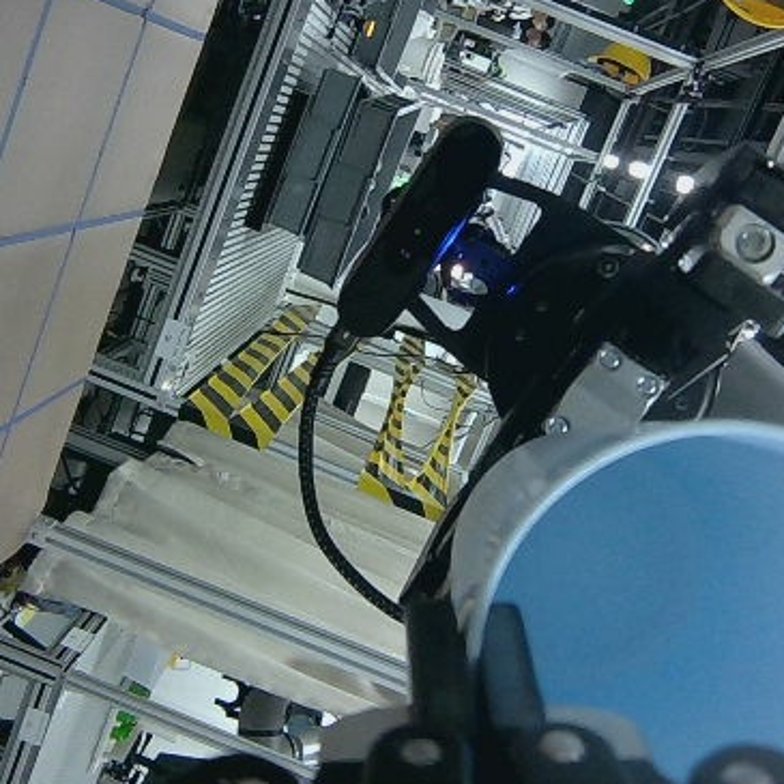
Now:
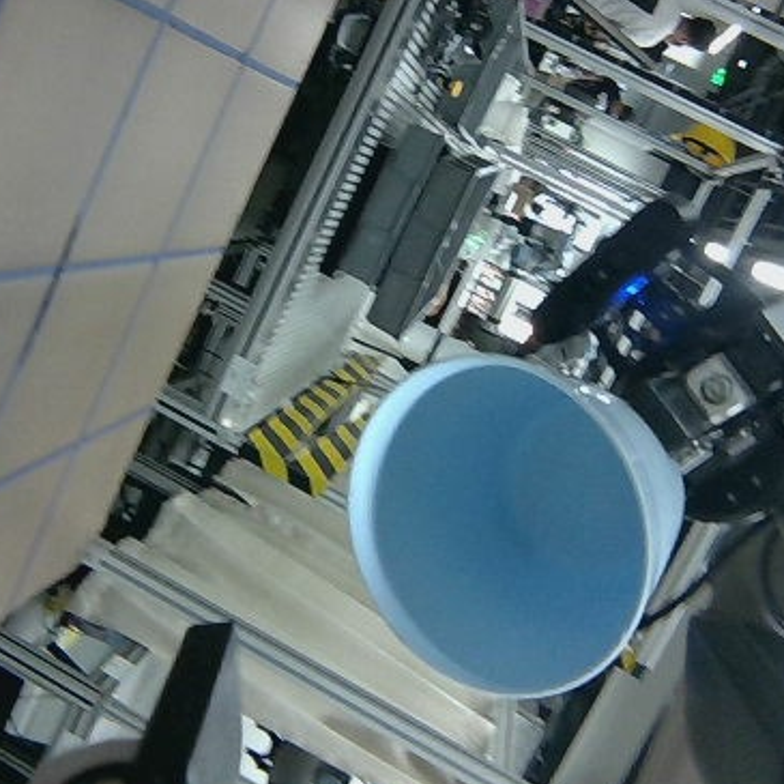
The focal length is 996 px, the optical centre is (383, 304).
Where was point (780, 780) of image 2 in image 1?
on the gripper
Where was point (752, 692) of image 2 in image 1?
on the gripper
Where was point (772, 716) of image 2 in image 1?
on the gripper
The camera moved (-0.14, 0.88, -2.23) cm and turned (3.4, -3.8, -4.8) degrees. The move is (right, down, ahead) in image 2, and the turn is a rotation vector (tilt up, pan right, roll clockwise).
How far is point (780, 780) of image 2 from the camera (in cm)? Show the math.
In image 1: it moves with the camera, so can't triangulate
Depth by eye ≈ 11.6 cm
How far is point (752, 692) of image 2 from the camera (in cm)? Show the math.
In image 1: it moves with the camera, so can't triangulate
Depth by eye ≈ 12.8 cm
